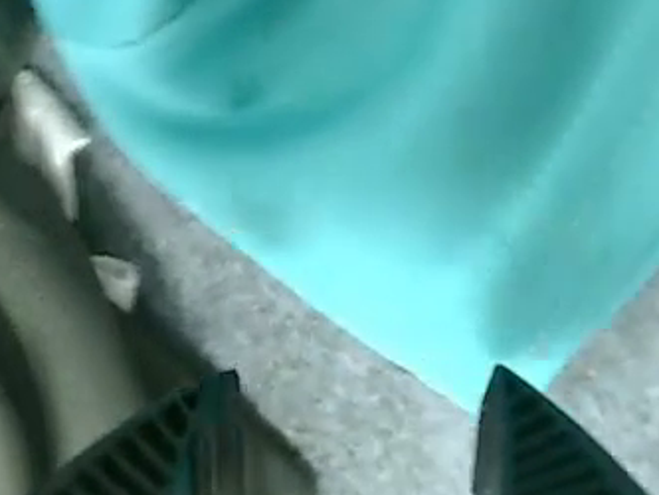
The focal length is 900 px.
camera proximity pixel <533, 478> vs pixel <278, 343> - pixel <533, 478>
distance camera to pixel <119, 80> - 14.6 cm
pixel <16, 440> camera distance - 14.8 cm
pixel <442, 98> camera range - 12.9 cm
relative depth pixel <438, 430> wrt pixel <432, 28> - 3.0 cm
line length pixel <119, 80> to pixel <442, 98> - 5.4 cm
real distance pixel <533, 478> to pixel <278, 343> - 6.8 cm
